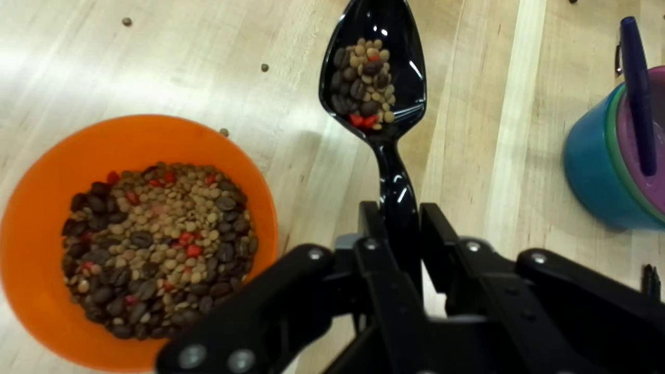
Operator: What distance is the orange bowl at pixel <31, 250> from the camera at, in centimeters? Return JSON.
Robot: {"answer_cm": 17.7}
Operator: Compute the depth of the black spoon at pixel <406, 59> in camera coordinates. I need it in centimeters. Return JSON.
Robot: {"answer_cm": 17.1}
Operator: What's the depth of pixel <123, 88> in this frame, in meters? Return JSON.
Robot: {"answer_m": 0.237}
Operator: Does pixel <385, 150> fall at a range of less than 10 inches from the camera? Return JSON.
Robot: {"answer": true}
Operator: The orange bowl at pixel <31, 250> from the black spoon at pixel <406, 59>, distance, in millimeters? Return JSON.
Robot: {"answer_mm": 193}
